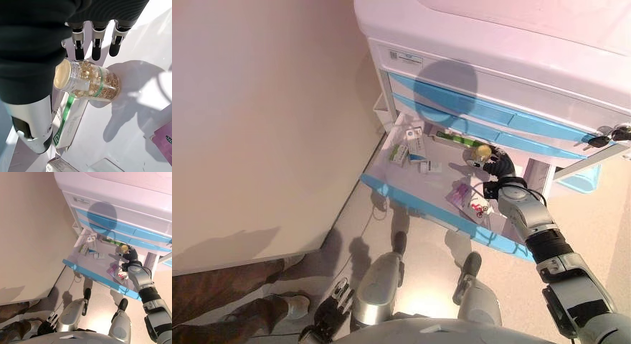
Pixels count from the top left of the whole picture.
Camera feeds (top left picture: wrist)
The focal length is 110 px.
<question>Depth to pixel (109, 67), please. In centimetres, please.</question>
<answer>19.2 cm</answer>
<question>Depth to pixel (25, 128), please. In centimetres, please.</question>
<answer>6.7 cm</answer>
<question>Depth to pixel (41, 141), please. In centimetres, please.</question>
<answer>7.9 cm</answer>
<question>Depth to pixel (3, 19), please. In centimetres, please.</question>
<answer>3.9 cm</answer>
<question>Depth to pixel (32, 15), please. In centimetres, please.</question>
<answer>4.1 cm</answer>
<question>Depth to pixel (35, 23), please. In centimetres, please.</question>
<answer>4.3 cm</answer>
